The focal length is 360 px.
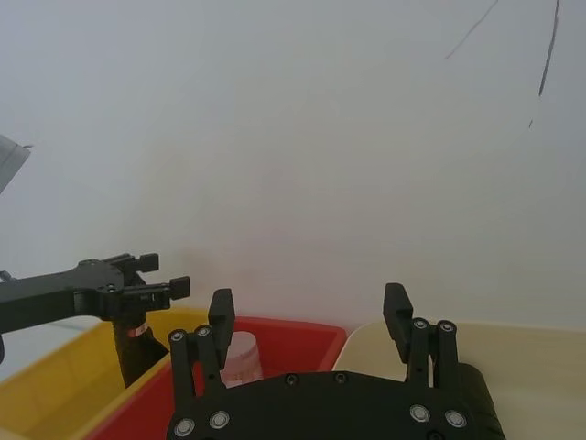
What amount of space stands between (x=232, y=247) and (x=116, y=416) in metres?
0.227

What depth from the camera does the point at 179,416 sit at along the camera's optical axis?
103 millimetres

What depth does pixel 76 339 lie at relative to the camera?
474 millimetres

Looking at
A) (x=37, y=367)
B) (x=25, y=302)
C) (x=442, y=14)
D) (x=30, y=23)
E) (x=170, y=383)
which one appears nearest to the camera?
(x=25, y=302)

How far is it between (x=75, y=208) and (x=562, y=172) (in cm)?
65.0

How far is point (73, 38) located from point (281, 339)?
0.495 meters

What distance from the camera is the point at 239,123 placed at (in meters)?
0.429

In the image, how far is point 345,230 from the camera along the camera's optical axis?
1.367ft

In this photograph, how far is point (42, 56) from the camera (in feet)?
1.713

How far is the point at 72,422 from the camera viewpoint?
1.378ft

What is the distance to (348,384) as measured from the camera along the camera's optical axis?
0.367 feet

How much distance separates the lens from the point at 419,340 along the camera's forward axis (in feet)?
0.470

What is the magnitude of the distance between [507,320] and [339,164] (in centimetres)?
24.3

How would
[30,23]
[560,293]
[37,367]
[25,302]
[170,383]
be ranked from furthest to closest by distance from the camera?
1. [30,23]
2. [37,367]
3. [170,383]
4. [560,293]
5. [25,302]

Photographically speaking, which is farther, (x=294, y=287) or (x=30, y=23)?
(x=30, y=23)

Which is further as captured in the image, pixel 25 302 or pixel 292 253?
pixel 292 253

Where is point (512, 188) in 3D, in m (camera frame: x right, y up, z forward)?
(0.209, 0.030, 0.342)

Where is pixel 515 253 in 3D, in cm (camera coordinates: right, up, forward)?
(22.1, -3.3, 35.6)

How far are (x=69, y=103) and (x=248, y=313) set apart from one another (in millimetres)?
406

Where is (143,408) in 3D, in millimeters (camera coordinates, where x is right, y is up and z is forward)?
(-149, -186, 351)

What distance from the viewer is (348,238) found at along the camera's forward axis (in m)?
0.418

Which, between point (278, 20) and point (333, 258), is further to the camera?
point (333, 258)

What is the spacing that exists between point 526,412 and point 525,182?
0.749 ft
